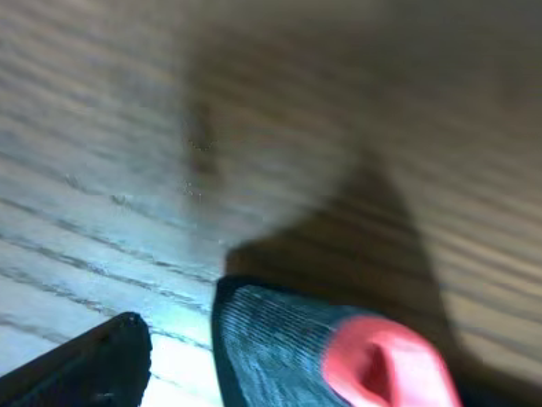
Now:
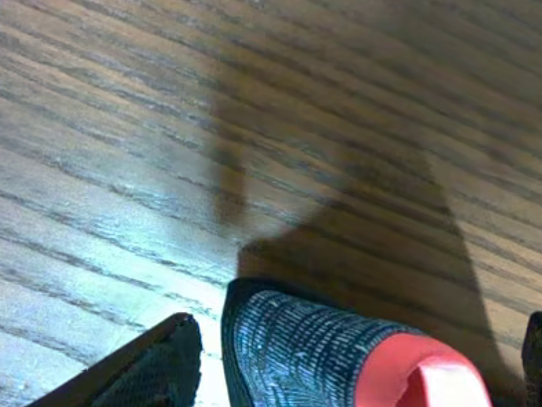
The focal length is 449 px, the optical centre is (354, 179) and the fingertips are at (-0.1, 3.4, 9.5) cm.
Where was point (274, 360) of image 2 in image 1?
[257, 343]
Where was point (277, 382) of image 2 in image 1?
[259, 363]
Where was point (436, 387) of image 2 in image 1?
[399, 364]
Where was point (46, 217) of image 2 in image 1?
[54, 225]
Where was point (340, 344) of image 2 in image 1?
[312, 324]
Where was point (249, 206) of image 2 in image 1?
[233, 211]
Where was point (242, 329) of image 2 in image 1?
[230, 319]
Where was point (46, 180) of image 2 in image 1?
[55, 193]
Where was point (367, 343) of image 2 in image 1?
[335, 321]
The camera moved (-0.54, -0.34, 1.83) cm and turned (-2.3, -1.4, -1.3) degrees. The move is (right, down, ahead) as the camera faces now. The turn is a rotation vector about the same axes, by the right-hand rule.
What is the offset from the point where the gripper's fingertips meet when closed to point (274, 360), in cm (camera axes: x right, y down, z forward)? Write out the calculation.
Same point in image 1: (257, 343)
Lens distortion: small
With the camera's turn undone = (257, 343) rotated by (2.3, 1.4, 1.3) degrees = (266, 320)
Disparity in y = 320 - 360 = -40 px
Pixels from centre = 320 - 179 = 141 px
Depth = (focal length × move down - pixels from centre × move ahead) / disparity = (449 × (-0.34) - 141 × 1.83) / (-40) = (-152.66 - 258.03) / (-40) = -410.69 / (-40) = 10.3 cm
Right of the camera = (x - centre x) × depth / focal length = (274 - 354) × 10.3 / 449 = -1.8 cm
Down from the camera = (y - centre y) × depth / focal length = (360 - 179) × 10.3 / 449 = 4.2 cm
Offset = (right, down, depth) - fingertips = (-1.8, 4.2, 10.3) - (-0.1, 3.4, 9.5) = (-1.7, 0.8, 0.8) cm
Between the fingers? maybe
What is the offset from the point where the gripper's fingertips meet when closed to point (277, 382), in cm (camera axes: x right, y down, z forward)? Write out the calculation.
Same point in image 1: (259, 363)
Lens distortion: small
With the camera's turn undone = (259, 363) rotated by (2.3, 1.4, 1.3) degrees = (268, 339)
Disparity in y = 339 - 382 = -43 px
Pixels from centre = 339 - 179 = 160 px
Depth = (focal length × move down - pixels from centre × move ahead) / disparity = (449 × (-0.34) - 160 × 1.83) / (-43) = (-152.66 - 292.8) / (-43) = -445.46 / (-43) = 10.4 cm
Right of the camera = (x - centre x) × depth / focal length = (277 - 354) × 10.4 / 449 = -1.8 cm
Down from the camera = (y - centre y) × depth / focal length = (382 - 179) × 10.4 / 449 = 4.7 cm
Offset = (right, down, depth) - fingertips = (-1.8, 4.7, 10.4) - (-0.1, 3.4, 9.5) = (-1.7, 1.3, 0.9) cm
Between the fingers? maybe
